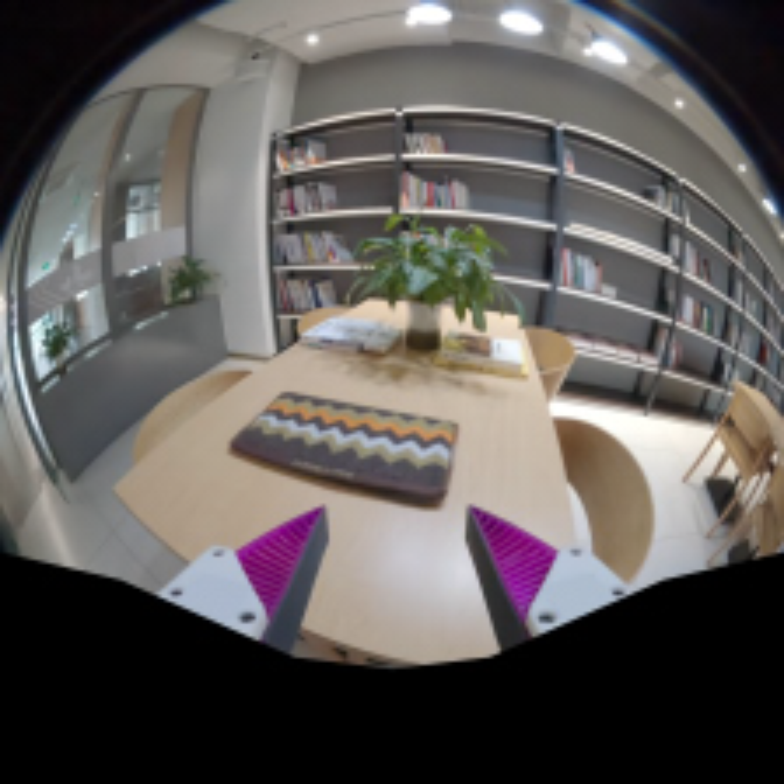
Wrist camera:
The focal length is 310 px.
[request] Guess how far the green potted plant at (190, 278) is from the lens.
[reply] 2.075 m.
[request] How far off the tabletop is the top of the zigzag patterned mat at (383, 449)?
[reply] Its top is 0.019 m up.
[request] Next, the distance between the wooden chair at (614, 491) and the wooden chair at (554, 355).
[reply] That's roughly 0.715 m.
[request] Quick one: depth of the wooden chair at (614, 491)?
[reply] It's 0.450 m away.
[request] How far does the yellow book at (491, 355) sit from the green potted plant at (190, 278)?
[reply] The distance is about 2.561 m.
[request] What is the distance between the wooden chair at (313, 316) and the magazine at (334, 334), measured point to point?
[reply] About 0.429 m, straight-line.
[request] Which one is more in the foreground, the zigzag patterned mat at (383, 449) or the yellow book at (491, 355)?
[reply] I'd say the zigzag patterned mat.
